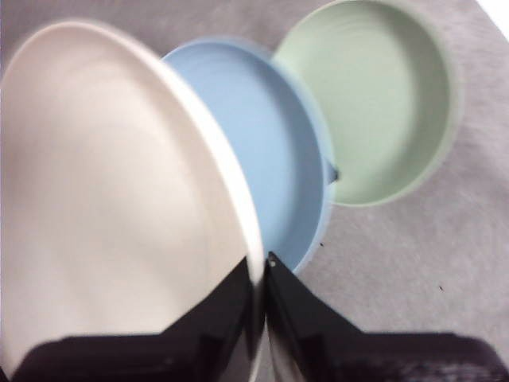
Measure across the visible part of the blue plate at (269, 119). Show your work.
Actual size ≈ 16.3 cm
Edge pixels: (215, 39), (320, 235)
Apparent size = sqrt((320 - 215)^2 + (235 - 39)^2) = 222 px
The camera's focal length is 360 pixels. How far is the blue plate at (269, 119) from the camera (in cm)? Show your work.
Depth = focal length * actual size / apparent size = 360 * 16.3 / 222 = 26.4 cm
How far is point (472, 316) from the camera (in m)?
0.435
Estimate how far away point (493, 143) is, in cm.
50.5
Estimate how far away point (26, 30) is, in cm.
39.4
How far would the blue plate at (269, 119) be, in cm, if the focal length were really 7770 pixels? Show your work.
Depth = focal length * actual size / apparent size = 7770 * 16.3 / 222 = 570.5 cm
